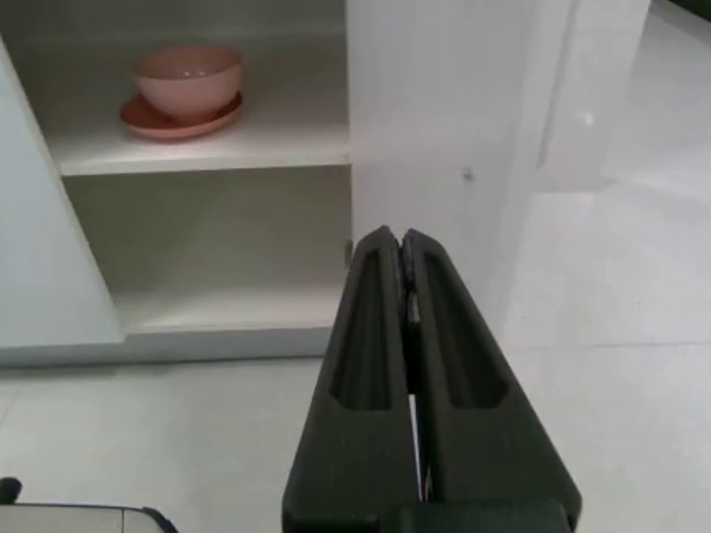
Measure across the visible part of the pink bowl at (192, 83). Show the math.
True span: about 12.5 cm
Opposite edges: (141, 87), (240, 81)
Span in the image = sqrt((240 - 141)^2 + (87 - 81)^2) = 99 px
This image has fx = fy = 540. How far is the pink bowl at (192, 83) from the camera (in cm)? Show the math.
Depth = focal length * true span / span in the image = 540 * 12.5 / 99 = 68.2 cm
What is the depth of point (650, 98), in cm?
165.2
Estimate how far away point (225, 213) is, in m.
1.023
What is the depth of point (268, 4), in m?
0.974
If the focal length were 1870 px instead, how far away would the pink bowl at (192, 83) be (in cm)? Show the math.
Depth = focal length * true span / span in the image = 1870 * 12.5 / 99 = 236.1 cm
